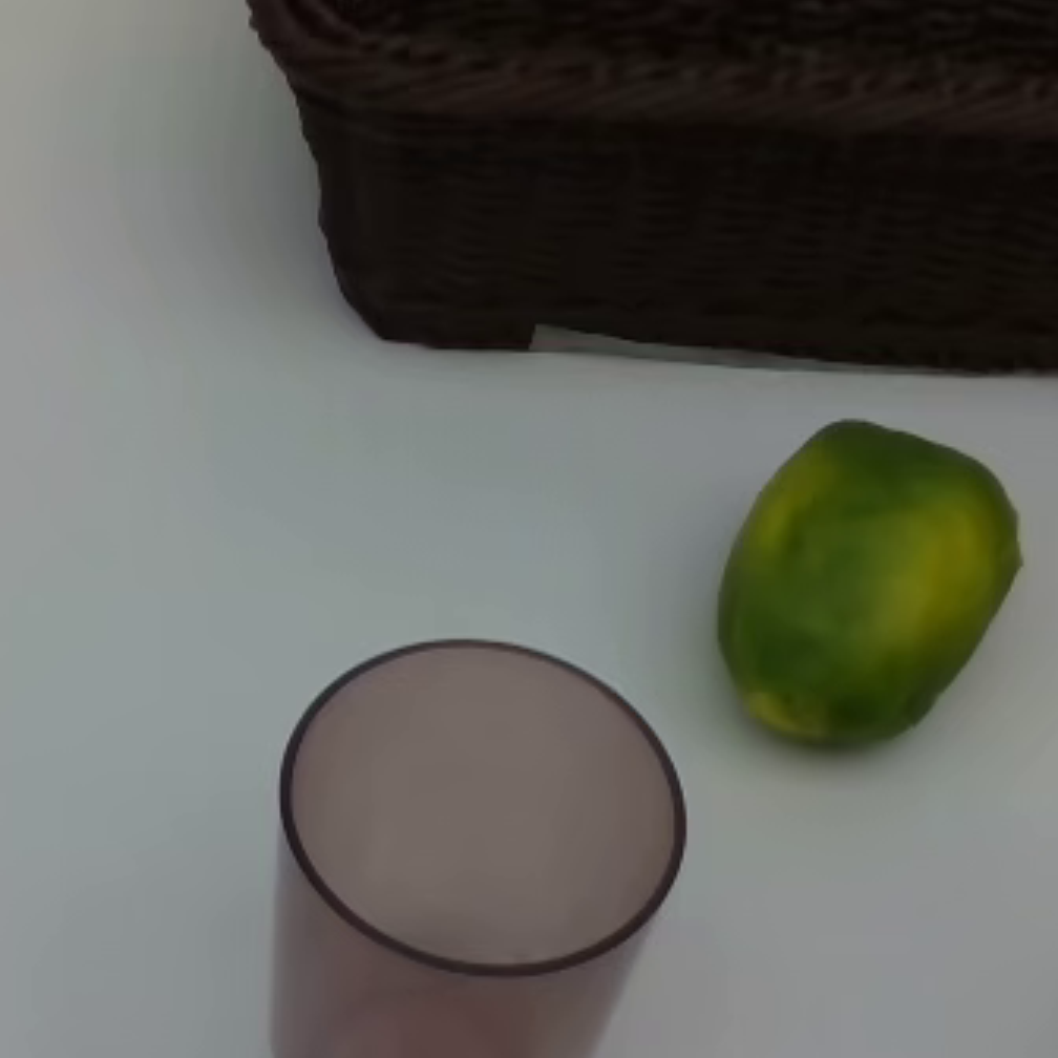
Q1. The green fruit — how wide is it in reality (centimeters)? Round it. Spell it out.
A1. Six centimetres

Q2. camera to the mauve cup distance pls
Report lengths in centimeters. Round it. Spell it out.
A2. Thirty-nine centimetres

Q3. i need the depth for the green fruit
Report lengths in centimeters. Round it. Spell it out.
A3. Forty-three centimetres

